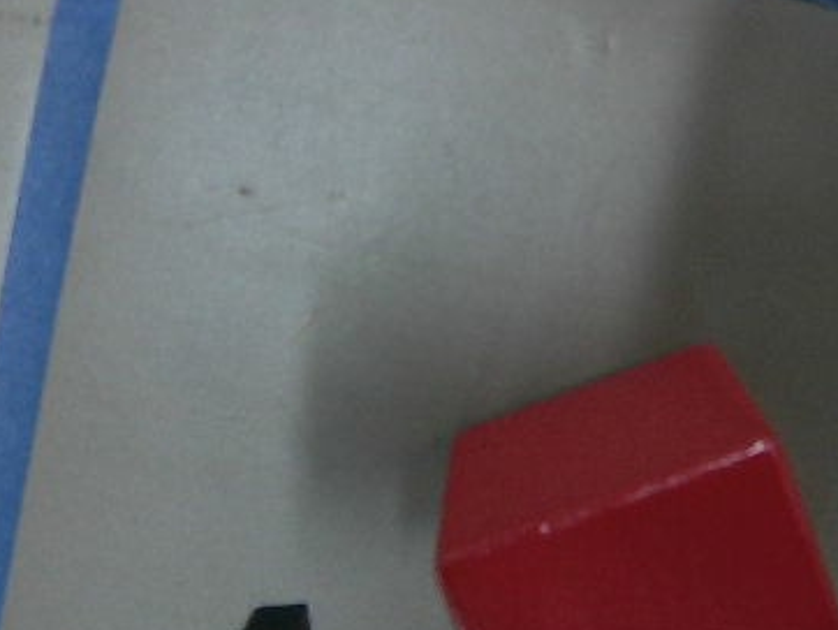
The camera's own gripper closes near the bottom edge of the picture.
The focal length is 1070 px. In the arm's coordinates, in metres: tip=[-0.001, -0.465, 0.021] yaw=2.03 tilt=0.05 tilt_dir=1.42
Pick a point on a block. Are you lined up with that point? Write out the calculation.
Block: pixel (637, 582)
Spot straight below the gripper: (631, 623)
Offset right in the picture ≈ -0.001 m
Offset up in the picture ≈ 0.015 m
Picture right, in the arm's axes = (cos(yaw), sin(yaw)) = (cos(2.03), sin(2.03)) = (-0.443, 0.896)
Picture up, in the arm's axes = (-sin(yaw), cos(yaw)) = (-0.896, -0.443)
Move = offset right · picture right + offset up · picture up = -0.001 · (-0.443, 0.896) + 0.015 · (-0.896, -0.443) = (-0.013, -0.008) m
Goal = tip + move = (-0.001, -0.465) + (-0.013, -0.008) = (-0.014, -0.473) m
Length of the move = √((-0.013)² + (-0.008)²) = 0.015 m
Lined up (within 0.02 m)? 0.015 < 0.02, so yes
